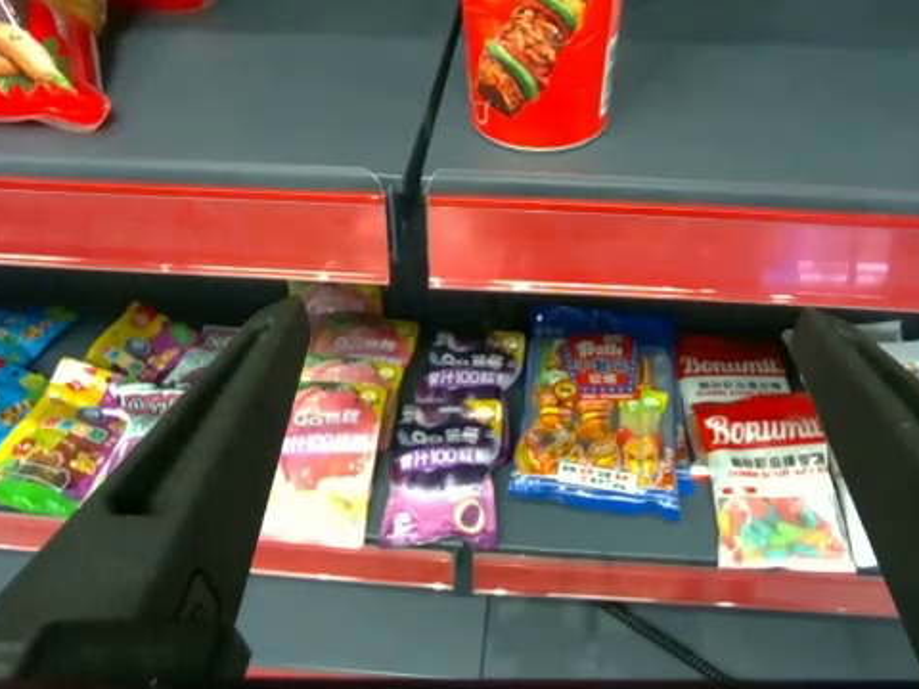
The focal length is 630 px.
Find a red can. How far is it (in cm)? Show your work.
Location: (542, 73)
Edges: (468, 75), (609, 75)
Size in the image = 609 - 468 = 141 px
Real size ≈ 6.0 cm
Depth = focal length * real size / size in the image = 630 * 6.0 / 141 = 26.8 cm
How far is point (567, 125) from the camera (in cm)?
26.6
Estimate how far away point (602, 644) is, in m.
0.898
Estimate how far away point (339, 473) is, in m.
0.599
